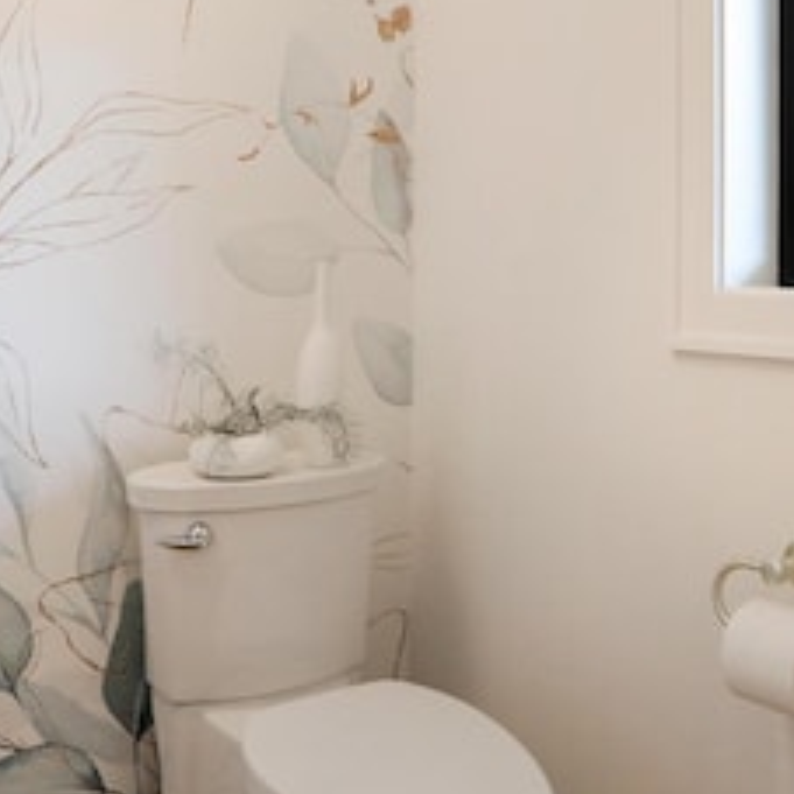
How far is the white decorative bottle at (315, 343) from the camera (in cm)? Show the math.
Edges: (328, 258), (313, 410)
Physical size ≈ 26.1 cm
Size in pixels = √((328 - 313)² + (410 - 258)²) = 153 px
Focal length ≈ 1070 px
Distance = focal length · physical size / size in pixels = 1070 · 26.1 / 153 = 182.5 cm
